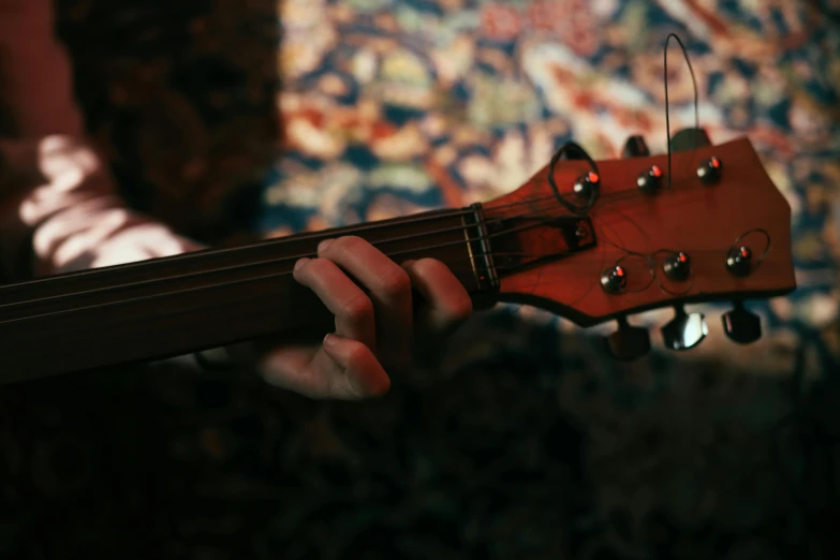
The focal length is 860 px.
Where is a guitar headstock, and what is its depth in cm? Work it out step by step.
Position in the image: (645, 240)
Endpoints: (490, 245), (789, 234)
Size in the image = √((789 − 490)² + (245 − 234)²) = 299 px
True size ≈ 17.0 cm
Depth = focal length × true size / size in the image = 860 × 17.0 / 299 = 48.9 cm
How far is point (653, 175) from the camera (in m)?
0.49
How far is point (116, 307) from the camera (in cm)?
45.9
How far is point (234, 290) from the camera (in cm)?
46.4
